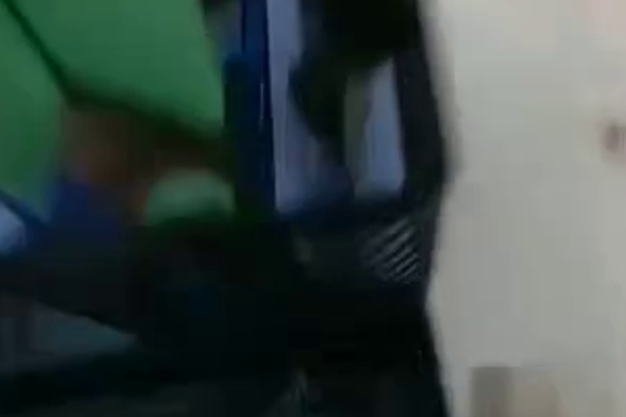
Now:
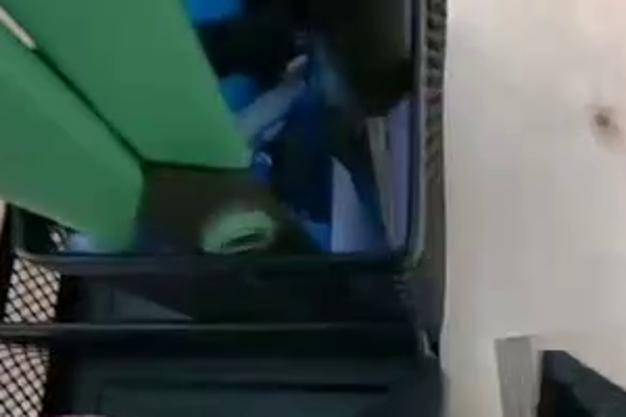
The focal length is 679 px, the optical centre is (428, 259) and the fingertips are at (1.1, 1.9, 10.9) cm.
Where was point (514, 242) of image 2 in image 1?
[504, 259]
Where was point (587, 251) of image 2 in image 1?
[583, 275]
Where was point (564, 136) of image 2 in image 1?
[570, 150]
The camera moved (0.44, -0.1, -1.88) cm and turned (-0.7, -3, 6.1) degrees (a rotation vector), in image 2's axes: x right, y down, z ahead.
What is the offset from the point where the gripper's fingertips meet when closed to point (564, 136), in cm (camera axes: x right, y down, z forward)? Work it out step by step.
Match in image 1: (570, 150)
Lens distortion: small
Without the rotation = (570, 150) rotated by (0.7, 3, -6.1) degrees = (595, 124)
Disparity in x = 595 - 564 = 31 px
Pixels from centre = 595 - 428 = 167 px
Depth = (focal length * move right - pixels from centre * move ahead) / disparity = (679 * 0.44 - 167 * (-1.88)) / 31 = (298.76 - (-313.96)) / 31 = 612.72 / 31 = 19.8 cm
Right of the camera = (x - centre x) * depth / focal length = (564 - 428) * 19.8 / 679 = 4.0 cm
Down from the camera = (y - centre y) * depth / focal length = (136 - 259) * 19.8 / 679 = -3.6 cm
From the fingertips = (right, down, depth) - fingertips = (4.0, -3.6, 19.8) - (1.1, 1.9, 10.9) = (2.9, -5.5, 8.9) cm
Between the fingers? no
